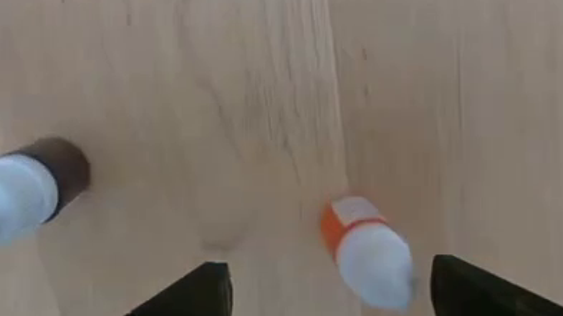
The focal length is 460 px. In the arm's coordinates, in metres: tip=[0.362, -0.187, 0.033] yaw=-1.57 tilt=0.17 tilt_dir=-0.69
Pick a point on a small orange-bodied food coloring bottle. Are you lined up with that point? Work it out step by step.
Small orange-bodied food coloring bottle: at (370, 253)
Spot straight below the gripper: (334, 272)
Gap right in the picture ≈ 0.007 m
Gap up in the picture ≈ 0.006 m
Picture right, in the arm's axes = (cos(yaw), sin(yaw)) = (cos(-1.57), sin(-1.57)) = (0.001, -1.000)
Picture up, in the arm's axes = (-sin(yaw), cos(yaw)) = (1.000, 0.001)
Move = gap right × picture right + gap up × picture up = 0.007 × (0.001, -1.000) + 0.006 × (1.000, 0.001) = (0.006, -0.007) m
New position = tip + move = (0.362, -0.187) + (0.006, -0.007) = (0.368, -0.194) m
Length of the move = √(0.006² + (-0.007)²) = 0.009 m
Lined up (within 0.02 m)? 0.009 < 0.02, so yes
